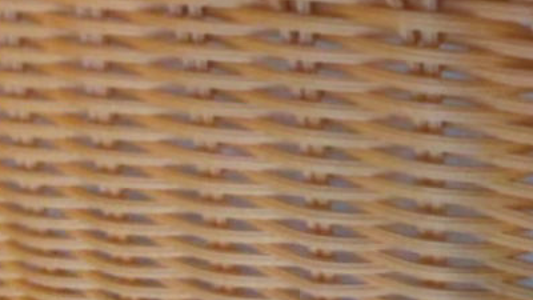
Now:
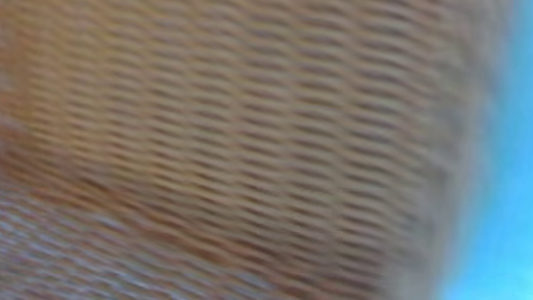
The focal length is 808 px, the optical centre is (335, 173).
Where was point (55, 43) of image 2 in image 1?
out of view
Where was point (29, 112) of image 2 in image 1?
out of view
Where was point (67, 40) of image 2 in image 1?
out of view
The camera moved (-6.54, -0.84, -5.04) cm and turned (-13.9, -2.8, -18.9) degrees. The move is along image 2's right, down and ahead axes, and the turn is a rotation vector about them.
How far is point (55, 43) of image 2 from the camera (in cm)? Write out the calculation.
Same point in image 1: out of view, so can't triangulate
Depth ≈ 33.4 cm
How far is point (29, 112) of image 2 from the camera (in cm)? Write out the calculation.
Same point in image 1: out of view, so can't triangulate
Depth ≈ 34.6 cm
